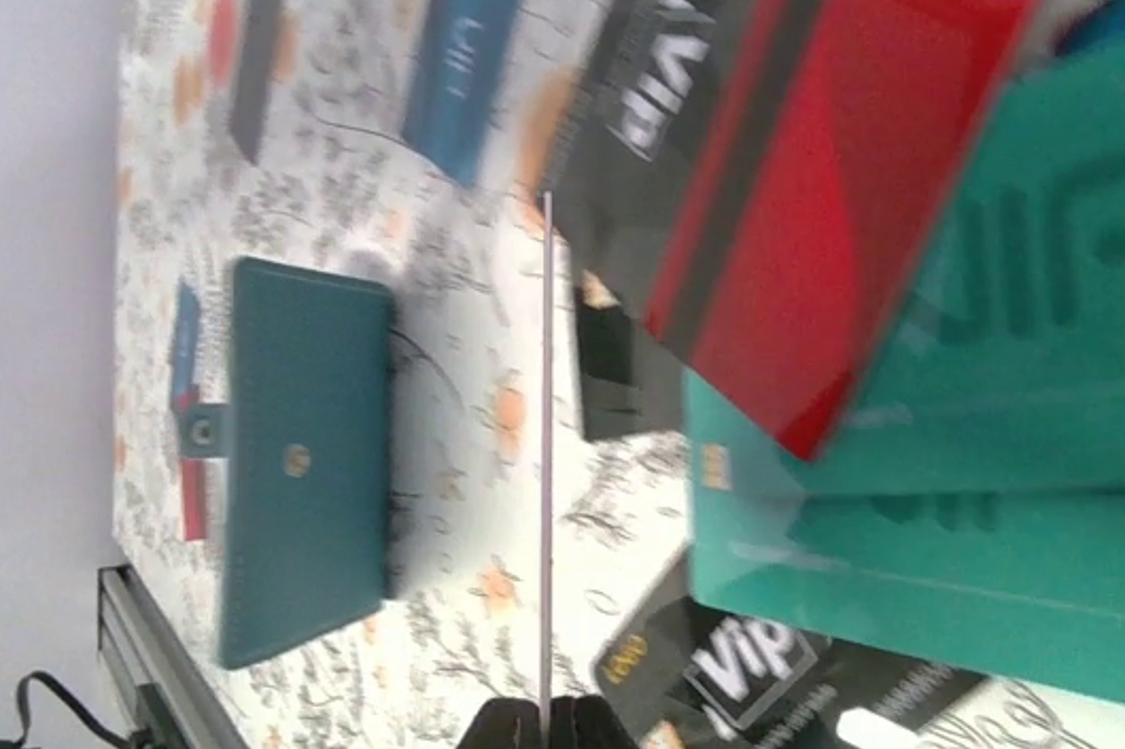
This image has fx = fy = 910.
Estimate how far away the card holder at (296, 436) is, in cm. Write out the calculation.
Physical size: about 10.4 cm
Opposite edges: (281, 651), (288, 267)
Apparent size = sqrt((288 - 281)^2 + (651 - 267)^2) = 384 px
Depth = focal length * physical size / apparent size = 910 * 10.4 / 384 = 24.6 cm
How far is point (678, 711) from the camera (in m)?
0.185
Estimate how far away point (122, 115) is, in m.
0.685
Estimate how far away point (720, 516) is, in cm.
17.2
